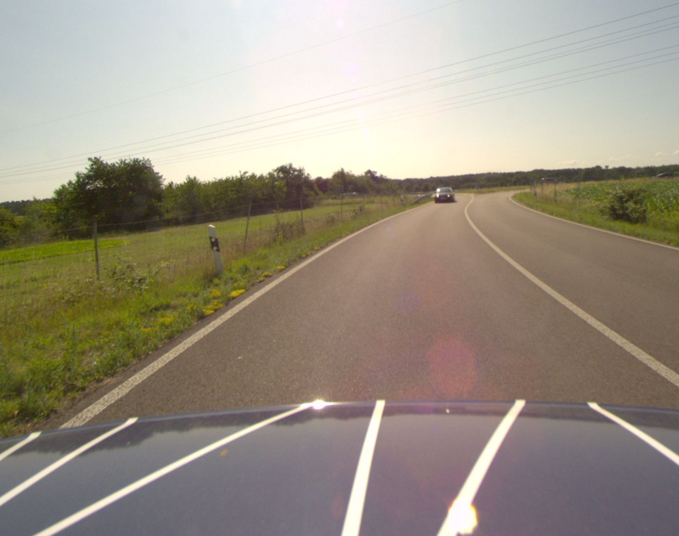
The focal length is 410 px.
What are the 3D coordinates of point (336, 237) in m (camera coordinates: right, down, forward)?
(-0.05, -1.05, 13.97)

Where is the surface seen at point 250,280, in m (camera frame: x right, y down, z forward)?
(-1.60, 0.18, 7.99)

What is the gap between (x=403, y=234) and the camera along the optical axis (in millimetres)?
14569

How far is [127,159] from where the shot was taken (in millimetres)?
43214

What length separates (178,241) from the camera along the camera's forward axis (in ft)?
96.4

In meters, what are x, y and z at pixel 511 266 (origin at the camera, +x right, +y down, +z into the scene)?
(3.59, -0.02, 8.38)

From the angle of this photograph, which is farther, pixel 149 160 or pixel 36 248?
pixel 149 160

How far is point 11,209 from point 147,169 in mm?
11379

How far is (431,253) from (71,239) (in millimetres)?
33994

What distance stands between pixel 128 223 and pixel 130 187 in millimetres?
3494

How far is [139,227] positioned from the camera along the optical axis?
41739mm

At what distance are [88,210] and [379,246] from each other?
36.9 m

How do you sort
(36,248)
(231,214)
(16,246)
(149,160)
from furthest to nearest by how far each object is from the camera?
(231,214) > (149,160) > (16,246) > (36,248)

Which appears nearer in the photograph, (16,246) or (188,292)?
(188,292)

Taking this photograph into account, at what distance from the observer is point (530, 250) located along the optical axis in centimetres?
1012

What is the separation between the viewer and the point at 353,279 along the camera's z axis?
7.89 metres

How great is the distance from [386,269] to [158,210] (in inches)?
1518

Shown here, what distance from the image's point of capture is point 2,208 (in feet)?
110

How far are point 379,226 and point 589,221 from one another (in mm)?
8562

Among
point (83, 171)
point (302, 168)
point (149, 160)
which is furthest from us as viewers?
point (302, 168)

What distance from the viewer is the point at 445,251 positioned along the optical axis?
10.6 m

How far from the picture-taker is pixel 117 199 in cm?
3972

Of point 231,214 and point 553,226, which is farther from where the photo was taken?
point 231,214
